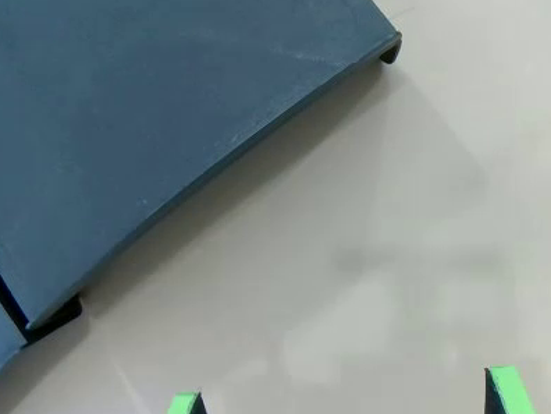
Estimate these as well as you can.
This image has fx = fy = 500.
Q: What is the depth value of the stand located at (99, 87) (cm)?
A: Approx. 21 cm
Q: So how far away from us is the surface at (109, 385) in this picture (cm)?
A: Approx. 27 cm
Q: If I'm looking through this camera, how far away is the surface at (196, 113) (cm)?
A: Approx. 21 cm
Q: Say how far the surface at (196, 113) is from the stand located at (99, 87). I need it in cm.
A: Approx. 5 cm
Q: Range to the surface at (304, 142) (cm)?
A: Approx. 26 cm
